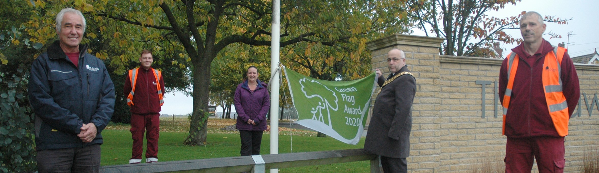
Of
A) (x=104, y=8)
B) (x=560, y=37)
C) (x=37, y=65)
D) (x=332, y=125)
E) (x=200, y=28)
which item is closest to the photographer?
(x=37, y=65)

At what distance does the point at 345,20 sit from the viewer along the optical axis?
10.7 m

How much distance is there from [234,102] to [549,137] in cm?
402

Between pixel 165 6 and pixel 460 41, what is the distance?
7.85 metres

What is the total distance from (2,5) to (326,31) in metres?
7.64

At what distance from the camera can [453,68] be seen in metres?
6.29

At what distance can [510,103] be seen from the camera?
4055mm

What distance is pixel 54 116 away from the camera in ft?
9.58

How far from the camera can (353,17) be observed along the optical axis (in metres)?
10.5

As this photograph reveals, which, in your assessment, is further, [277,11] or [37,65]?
[277,11]

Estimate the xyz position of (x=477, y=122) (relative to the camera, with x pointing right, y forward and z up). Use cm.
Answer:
(276, 646, -56)

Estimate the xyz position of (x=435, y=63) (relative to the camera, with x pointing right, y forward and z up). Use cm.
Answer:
(194, 593, 32)

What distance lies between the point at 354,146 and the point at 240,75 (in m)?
23.0

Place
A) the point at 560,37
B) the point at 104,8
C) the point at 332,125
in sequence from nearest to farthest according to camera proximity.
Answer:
the point at 332,125, the point at 104,8, the point at 560,37

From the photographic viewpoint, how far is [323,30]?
10.2 meters

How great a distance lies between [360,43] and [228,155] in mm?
4563

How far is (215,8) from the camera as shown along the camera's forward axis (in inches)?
470

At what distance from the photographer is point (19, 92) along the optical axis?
3.65 m

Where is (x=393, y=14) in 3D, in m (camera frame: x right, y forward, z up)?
(2.73, 12.05, 2.08)

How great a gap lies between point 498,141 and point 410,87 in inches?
122

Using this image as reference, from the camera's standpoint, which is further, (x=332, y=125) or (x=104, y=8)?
(x=104, y=8)

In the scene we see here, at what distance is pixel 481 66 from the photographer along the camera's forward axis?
658 centimetres

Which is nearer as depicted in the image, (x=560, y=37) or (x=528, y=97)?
(x=528, y=97)
